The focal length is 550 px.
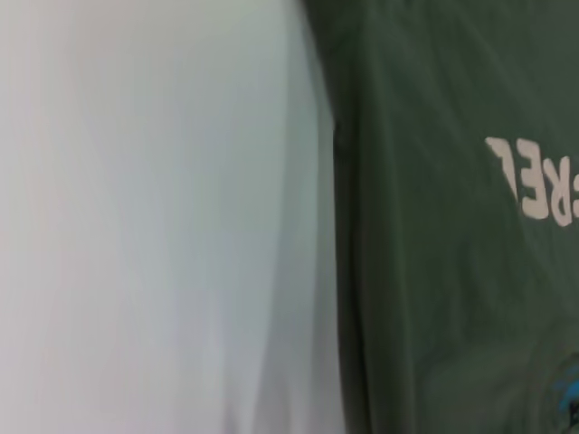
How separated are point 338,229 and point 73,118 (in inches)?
4.70

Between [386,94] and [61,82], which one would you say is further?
[386,94]

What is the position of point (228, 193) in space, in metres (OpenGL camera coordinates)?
(-0.021, 0.010, -0.207)

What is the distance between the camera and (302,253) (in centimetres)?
22.7

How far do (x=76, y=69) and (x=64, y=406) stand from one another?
0.102 m

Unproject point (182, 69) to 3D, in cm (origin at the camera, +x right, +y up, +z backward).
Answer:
(-3.7, 5.5, -20.1)

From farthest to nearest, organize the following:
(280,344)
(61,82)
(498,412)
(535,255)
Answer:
(535,255) → (498,412) → (280,344) → (61,82)

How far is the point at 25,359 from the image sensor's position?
6.04 inches

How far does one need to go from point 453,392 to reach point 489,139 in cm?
15.8

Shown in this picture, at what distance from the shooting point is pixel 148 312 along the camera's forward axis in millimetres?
179

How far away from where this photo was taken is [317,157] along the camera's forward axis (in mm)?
241

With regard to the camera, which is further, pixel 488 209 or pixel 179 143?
pixel 488 209

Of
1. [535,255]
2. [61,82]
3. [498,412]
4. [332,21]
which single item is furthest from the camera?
[535,255]

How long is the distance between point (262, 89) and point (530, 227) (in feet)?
0.738

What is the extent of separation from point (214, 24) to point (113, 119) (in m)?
0.062

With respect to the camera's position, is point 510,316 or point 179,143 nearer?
point 179,143

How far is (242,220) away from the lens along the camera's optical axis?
209 mm

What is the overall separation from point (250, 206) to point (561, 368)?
0.844 ft

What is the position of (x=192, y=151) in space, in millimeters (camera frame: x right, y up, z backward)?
(-33, 25, -199)

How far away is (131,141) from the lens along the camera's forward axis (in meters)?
0.184

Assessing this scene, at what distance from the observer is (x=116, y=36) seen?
0.186m

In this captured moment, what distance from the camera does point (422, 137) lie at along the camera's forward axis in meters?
0.291

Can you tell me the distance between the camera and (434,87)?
310 millimetres
